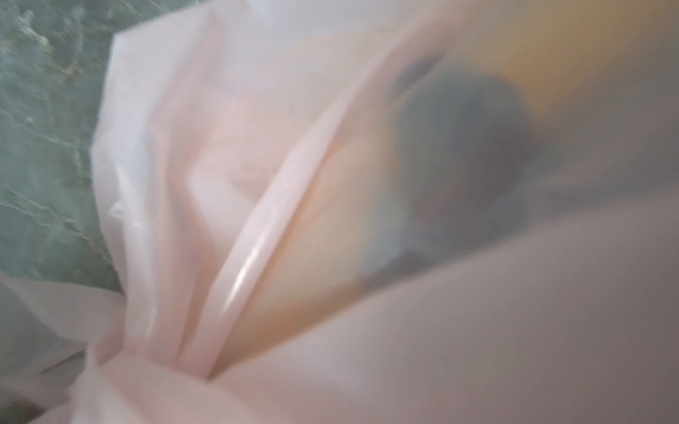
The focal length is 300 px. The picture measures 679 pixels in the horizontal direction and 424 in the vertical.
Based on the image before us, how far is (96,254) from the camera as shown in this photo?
4.21 inches

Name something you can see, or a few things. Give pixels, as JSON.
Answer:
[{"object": "orange-yellow fruit", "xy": [571, 16]}]

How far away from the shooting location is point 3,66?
10.9cm

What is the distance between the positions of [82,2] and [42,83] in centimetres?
3.6

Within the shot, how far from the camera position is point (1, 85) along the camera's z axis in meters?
0.108

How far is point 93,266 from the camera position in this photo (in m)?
0.107

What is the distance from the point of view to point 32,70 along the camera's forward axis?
108 mm

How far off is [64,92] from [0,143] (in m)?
0.037

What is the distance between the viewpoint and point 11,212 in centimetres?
10.8

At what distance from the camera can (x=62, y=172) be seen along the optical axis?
0.108 metres

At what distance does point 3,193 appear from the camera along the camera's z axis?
0.353 feet

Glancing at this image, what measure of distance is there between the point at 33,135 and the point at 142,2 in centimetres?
7.0

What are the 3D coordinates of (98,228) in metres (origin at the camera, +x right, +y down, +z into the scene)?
(-0.096, 0.006, 0.107)

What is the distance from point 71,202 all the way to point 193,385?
8.8 centimetres

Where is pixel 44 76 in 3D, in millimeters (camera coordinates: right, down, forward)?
(-124, -54, 108)
